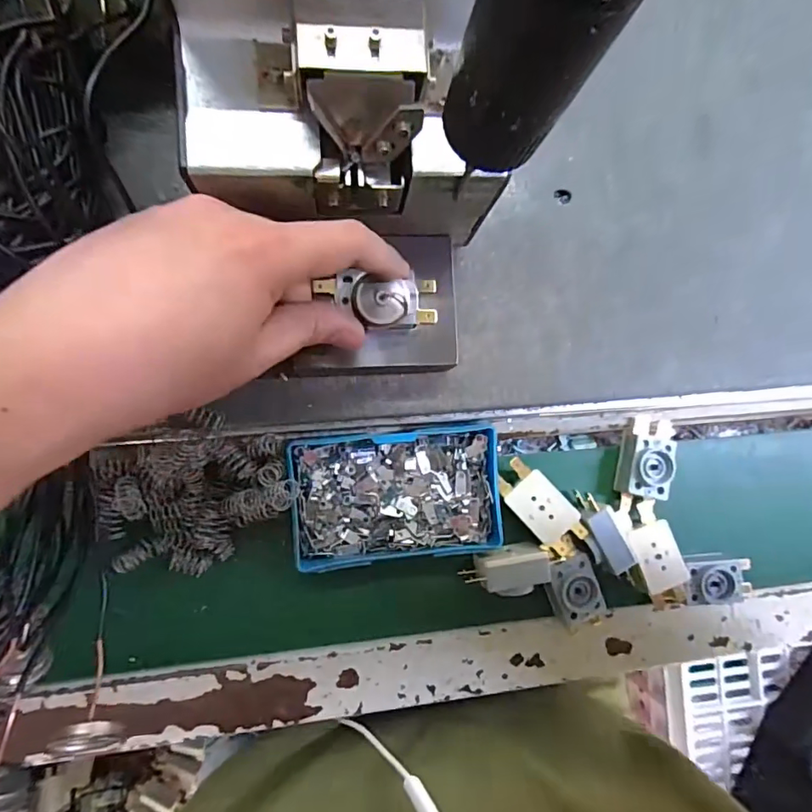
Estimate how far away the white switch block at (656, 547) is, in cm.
30.6
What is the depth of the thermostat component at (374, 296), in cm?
23.8
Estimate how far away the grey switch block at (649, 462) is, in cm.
31.3
